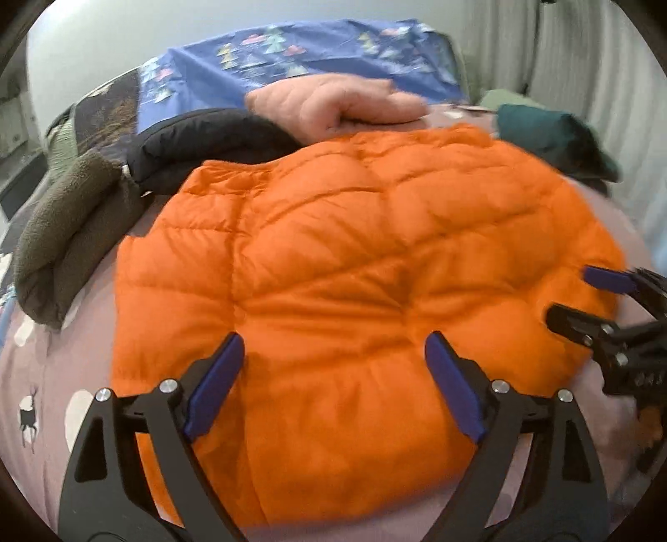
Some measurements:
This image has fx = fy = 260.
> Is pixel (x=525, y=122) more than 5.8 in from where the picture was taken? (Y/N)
Y
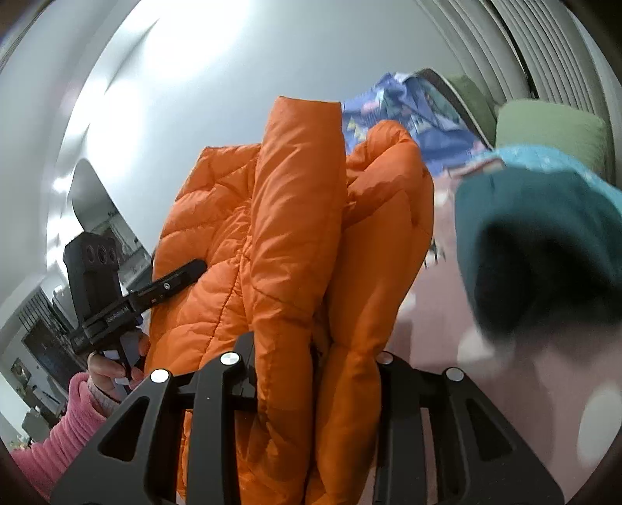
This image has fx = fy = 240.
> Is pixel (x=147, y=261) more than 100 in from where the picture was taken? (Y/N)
Y
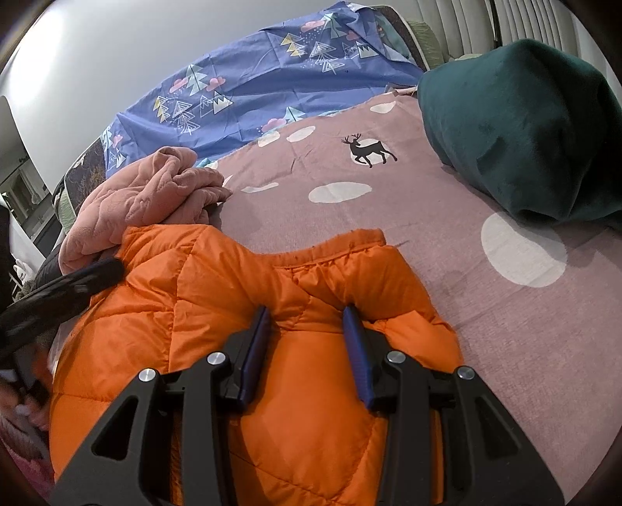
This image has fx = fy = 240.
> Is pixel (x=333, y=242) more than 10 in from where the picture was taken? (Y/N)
N
